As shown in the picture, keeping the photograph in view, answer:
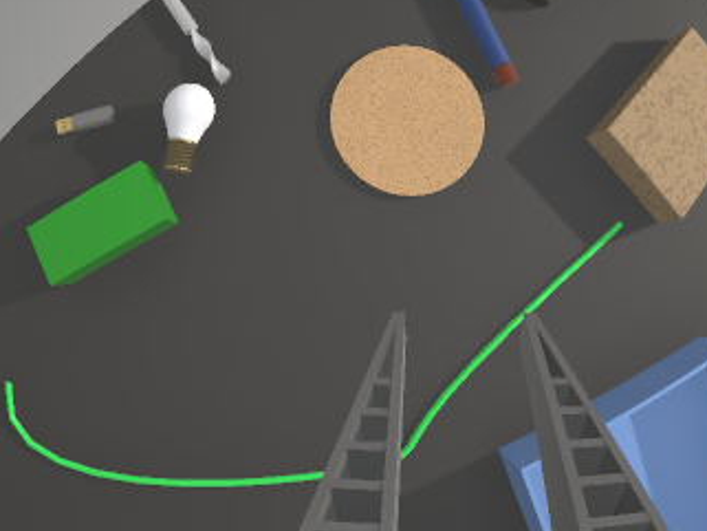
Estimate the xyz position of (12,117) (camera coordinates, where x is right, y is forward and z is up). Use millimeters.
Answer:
(-731, 971, 293)

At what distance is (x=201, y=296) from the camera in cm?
31.8

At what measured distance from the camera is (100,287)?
0.312 metres

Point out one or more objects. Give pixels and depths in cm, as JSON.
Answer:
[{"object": "block", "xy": [102, 223], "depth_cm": 28.3}, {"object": "plug", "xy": [86, 120], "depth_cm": 29.9}, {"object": "marker", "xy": [472, 9], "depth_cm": 31.8}, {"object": "bulb", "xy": [186, 124], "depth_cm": 29.0}, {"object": "coaster", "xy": [406, 120], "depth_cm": 32.3}]

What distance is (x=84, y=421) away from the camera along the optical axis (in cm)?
31.1

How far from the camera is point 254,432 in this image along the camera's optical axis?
0.321 metres

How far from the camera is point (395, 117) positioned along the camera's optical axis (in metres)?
0.323

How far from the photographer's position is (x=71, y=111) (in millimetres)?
309

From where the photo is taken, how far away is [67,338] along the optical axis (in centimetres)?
31.0

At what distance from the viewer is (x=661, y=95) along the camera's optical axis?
1.025 feet

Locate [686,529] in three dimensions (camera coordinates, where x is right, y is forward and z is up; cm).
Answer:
(25.9, 34.5, -22.0)
